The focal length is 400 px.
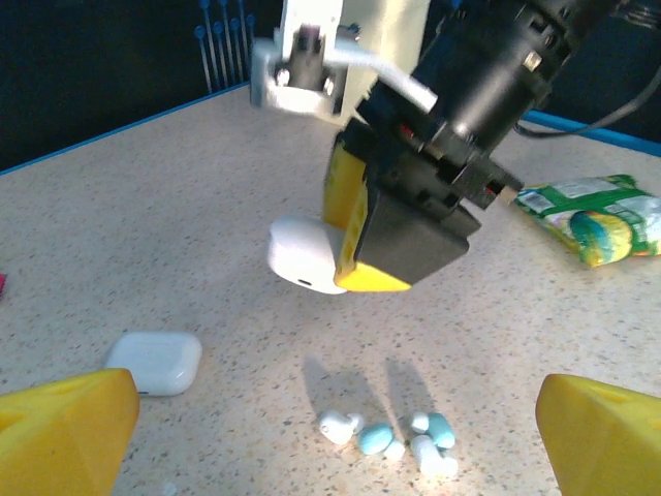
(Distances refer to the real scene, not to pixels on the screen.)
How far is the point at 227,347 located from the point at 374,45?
15.41 inches

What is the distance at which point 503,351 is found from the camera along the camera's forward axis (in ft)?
0.97

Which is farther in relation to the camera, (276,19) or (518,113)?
(276,19)

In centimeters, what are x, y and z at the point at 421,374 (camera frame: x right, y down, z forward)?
(6.3, 8.8, 27.8)

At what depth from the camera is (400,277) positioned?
0.20m

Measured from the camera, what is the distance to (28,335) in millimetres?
292

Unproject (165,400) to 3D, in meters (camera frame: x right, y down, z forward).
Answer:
(-0.106, 0.099, 0.258)

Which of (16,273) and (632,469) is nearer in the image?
(632,469)

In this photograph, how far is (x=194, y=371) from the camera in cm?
26.3

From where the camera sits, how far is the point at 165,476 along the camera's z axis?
0.735 ft

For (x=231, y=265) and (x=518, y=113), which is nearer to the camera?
(x=518, y=113)

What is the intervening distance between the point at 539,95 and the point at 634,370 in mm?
226

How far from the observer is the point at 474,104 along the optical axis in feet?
0.57

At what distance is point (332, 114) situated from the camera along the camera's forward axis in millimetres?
173

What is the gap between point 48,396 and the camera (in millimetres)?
73

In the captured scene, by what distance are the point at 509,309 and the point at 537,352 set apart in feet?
0.14

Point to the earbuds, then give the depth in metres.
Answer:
(387, 439), 0.232 metres

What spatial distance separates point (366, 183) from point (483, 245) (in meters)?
0.24
